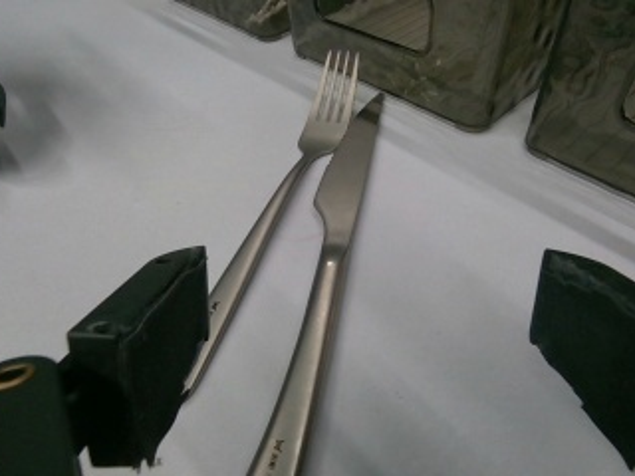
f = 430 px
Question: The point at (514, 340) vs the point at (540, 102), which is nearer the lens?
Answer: the point at (514, 340)

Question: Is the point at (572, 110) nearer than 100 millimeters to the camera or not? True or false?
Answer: false

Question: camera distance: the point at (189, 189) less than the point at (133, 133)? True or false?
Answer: true

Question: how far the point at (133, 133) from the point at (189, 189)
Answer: 68 millimeters

